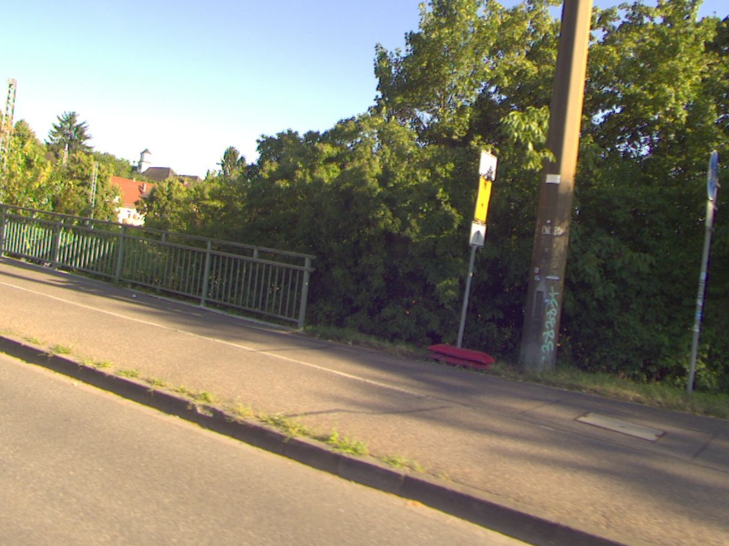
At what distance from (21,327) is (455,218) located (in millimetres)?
5863

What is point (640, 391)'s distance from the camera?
8383mm

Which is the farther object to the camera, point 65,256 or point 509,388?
point 65,256

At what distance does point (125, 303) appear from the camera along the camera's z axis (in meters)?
10.9

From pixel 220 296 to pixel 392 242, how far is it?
378 cm

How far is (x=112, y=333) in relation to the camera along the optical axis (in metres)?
7.98

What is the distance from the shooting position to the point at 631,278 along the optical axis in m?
9.83

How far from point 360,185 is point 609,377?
443cm

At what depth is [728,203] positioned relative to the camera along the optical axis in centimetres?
911

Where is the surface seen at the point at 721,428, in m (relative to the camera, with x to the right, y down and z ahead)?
(3.91, 1.64, 7.02)

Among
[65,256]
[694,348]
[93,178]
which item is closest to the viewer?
[694,348]

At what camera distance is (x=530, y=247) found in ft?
32.9

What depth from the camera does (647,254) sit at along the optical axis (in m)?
10.3

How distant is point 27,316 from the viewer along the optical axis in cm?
845

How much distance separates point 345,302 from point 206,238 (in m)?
2.78

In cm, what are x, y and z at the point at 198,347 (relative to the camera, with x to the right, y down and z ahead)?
(-202, 87, 782)

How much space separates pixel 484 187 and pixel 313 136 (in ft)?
18.4

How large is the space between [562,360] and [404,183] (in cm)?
365

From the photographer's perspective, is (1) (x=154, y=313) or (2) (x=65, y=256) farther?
(2) (x=65, y=256)

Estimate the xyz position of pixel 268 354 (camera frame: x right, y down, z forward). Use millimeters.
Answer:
(-1187, 966, 7944)

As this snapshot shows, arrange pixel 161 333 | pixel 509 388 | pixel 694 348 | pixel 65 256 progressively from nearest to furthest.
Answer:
pixel 509 388 < pixel 161 333 < pixel 694 348 < pixel 65 256

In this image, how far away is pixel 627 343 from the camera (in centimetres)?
975
